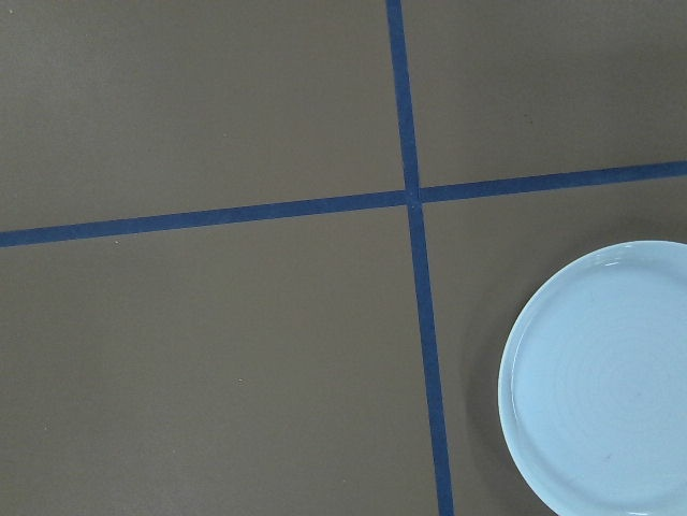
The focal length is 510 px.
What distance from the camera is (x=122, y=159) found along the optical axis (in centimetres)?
33.4

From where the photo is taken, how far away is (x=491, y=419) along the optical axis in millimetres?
328

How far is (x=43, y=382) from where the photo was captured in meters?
0.338

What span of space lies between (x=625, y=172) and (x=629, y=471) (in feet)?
0.630

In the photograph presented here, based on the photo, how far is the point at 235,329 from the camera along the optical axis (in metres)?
0.333

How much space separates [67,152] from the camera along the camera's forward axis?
33.6 centimetres

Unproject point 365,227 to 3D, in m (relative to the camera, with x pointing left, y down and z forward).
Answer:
(-0.015, -0.026, 0.330)

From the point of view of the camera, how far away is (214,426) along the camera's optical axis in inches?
13.16

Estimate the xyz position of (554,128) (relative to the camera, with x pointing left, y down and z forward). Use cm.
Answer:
(-13.6, -8.9, 32.5)

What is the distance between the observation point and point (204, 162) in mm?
333

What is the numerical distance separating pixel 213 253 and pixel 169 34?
0.146m

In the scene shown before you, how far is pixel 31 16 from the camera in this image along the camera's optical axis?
0.335 meters

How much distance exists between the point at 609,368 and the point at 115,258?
0.330 metres

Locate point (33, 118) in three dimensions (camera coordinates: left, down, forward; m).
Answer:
(0.206, -0.099, 0.336)

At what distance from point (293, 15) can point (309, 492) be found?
312mm

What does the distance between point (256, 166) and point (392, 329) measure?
0.139m

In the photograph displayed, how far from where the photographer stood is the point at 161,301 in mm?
335

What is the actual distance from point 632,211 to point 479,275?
106 millimetres
